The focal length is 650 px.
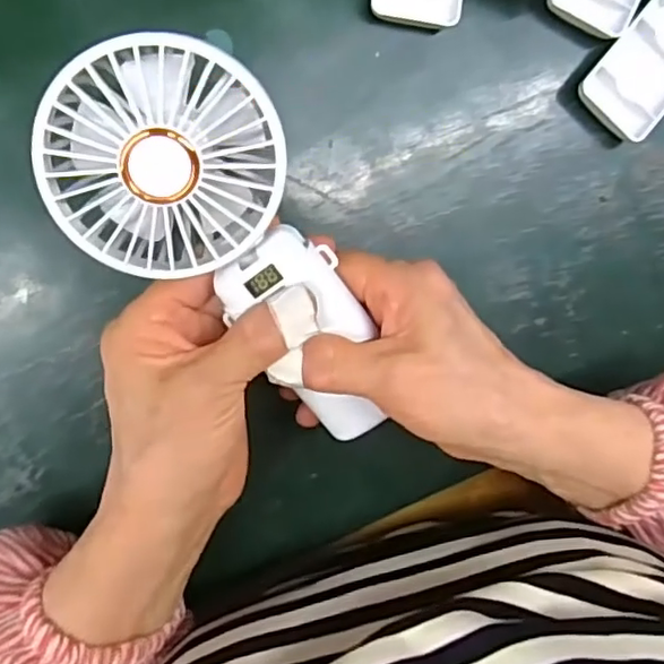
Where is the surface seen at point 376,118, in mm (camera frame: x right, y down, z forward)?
(22, -109, 317)

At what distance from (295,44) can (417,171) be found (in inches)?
3.45

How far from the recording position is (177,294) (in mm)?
259

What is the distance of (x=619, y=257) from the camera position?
0.354 metres

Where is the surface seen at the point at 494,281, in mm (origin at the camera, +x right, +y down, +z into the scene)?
(85, -29, 341)

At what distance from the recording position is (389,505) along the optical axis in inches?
14.09

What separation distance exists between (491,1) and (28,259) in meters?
0.269

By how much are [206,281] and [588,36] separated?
0.781ft

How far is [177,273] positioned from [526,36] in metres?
0.227

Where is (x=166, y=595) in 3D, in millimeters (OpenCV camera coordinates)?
(-65, 100, 272)

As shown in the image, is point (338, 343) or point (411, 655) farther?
point (338, 343)

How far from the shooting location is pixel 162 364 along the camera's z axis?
247 mm

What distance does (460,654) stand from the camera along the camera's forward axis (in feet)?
0.741

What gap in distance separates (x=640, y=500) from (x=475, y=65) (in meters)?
0.219

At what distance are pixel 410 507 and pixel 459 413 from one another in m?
0.133

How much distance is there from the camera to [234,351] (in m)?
0.240

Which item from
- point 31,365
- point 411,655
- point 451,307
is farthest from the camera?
point 31,365

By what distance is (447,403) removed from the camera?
24.5cm

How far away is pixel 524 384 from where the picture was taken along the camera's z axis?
9.97 inches

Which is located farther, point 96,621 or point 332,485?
point 332,485

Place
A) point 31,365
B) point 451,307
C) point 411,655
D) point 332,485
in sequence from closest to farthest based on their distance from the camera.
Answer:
point 411,655 < point 451,307 < point 31,365 < point 332,485

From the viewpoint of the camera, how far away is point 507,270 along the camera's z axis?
1.123ft

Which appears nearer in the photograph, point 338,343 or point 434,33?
point 338,343
